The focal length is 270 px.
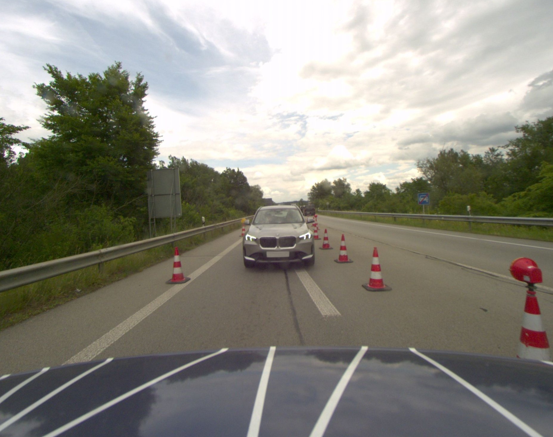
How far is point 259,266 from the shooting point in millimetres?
6425

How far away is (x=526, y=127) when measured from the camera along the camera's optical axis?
6347 cm

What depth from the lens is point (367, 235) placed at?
49.0 feet

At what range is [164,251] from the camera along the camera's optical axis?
9.85 metres

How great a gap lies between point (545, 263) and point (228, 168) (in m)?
45.2

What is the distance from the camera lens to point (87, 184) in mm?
11991

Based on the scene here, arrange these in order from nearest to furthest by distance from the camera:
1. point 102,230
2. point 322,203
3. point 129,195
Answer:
point 102,230, point 129,195, point 322,203

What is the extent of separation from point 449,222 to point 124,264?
60.4ft

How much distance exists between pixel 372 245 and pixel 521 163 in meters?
56.0

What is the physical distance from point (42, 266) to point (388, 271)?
938 centimetres

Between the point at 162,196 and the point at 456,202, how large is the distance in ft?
68.1

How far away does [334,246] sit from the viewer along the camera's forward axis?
11289 millimetres

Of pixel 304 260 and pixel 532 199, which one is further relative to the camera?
pixel 532 199

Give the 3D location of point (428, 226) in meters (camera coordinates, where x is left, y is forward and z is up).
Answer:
(-9.44, 17.08, -0.49)

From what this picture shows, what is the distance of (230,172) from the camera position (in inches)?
1832

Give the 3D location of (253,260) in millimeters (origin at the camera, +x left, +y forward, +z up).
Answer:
(569, 6476, -999)

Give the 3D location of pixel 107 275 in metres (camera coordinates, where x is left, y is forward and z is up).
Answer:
(4.26, 6.79, -1.43)

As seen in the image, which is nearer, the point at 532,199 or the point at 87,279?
the point at 87,279

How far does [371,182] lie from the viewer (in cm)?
6471

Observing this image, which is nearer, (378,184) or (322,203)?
(378,184)

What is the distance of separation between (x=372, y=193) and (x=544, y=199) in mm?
46135

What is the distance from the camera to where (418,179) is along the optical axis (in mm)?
44762

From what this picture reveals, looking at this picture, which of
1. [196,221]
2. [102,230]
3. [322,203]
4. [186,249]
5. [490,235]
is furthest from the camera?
[322,203]
